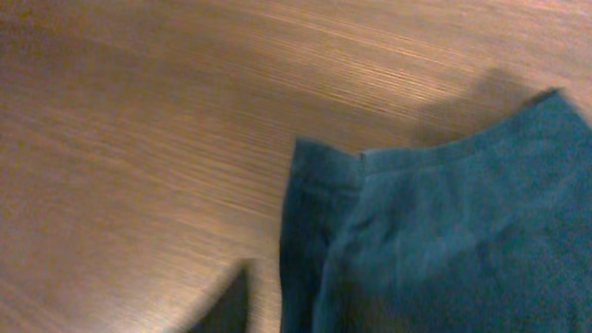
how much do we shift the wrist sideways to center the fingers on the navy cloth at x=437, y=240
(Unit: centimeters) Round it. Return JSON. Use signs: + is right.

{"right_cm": 10}

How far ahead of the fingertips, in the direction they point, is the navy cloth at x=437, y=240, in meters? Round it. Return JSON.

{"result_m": 0.10}

